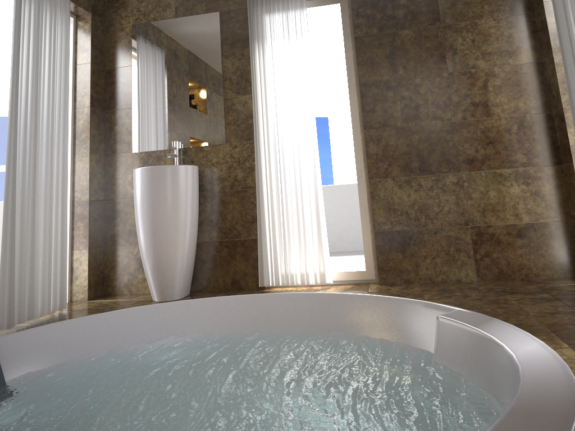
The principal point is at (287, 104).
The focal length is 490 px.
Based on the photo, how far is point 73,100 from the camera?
3.81 metres

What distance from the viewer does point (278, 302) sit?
209cm

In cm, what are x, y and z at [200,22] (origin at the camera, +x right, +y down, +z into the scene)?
(-71, -66, 393)

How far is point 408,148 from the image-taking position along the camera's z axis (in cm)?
343

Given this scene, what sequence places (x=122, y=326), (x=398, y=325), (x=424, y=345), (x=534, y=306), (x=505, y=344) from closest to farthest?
(x=505, y=344)
(x=424, y=345)
(x=398, y=325)
(x=122, y=326)
(x=534, y=306)

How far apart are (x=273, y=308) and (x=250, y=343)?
25 centimetres

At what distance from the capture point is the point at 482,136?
334cm

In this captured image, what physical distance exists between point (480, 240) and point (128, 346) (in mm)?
2323

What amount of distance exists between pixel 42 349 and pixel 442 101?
9.04 feet

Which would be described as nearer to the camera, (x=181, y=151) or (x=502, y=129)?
(x=502, y=129)

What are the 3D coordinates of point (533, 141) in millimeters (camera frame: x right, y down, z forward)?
(1660, 255, 3272)

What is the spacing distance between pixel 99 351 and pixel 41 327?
23 centimetres

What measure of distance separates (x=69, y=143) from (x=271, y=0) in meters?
1.91

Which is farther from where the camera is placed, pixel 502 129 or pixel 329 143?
pixel 329 143

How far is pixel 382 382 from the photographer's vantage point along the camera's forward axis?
4.53 feet

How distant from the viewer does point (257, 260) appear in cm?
350

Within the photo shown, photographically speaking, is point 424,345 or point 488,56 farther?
point 488,56

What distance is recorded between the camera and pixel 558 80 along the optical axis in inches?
123

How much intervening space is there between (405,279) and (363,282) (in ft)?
1.05

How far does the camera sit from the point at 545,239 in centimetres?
315

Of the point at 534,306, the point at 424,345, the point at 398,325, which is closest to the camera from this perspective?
the point at 424,345

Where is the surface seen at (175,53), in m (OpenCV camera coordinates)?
(-0.91, -0.41, 3.93)

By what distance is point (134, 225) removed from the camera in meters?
3.74
